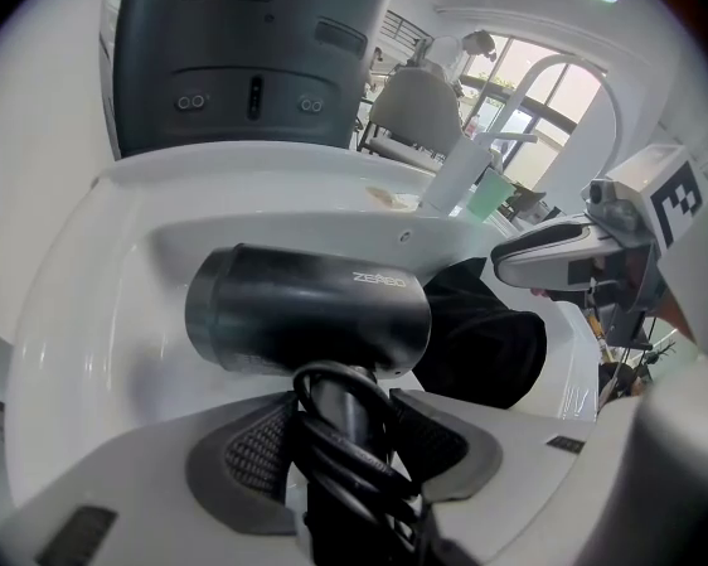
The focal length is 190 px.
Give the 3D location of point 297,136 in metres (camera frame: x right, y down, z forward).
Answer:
(-0.118, -0.324, 0.356)

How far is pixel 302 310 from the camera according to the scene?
0.09 meters

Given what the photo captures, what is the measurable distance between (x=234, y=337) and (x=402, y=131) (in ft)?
2.98

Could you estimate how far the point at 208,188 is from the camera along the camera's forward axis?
0.14 metres

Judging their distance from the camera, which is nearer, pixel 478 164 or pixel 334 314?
pixel 334 314

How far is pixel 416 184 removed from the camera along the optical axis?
0.30m

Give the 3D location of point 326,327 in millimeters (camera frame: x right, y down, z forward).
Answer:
(-14, 22, 93)

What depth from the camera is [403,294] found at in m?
0.10

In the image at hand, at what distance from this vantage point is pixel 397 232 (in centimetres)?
24.3

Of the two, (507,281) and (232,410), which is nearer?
(232,410)

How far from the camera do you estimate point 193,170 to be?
13.9cm

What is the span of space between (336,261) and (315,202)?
0.338 ft

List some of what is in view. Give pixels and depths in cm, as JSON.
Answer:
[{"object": "barrel", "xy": [306, 308], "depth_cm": 9.1}]

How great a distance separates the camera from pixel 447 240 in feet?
1.04

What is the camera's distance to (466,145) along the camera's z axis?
211mm

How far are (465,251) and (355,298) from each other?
14.95 inches

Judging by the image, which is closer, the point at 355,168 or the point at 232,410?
the point at 232,410

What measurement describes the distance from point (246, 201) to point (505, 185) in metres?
0.42
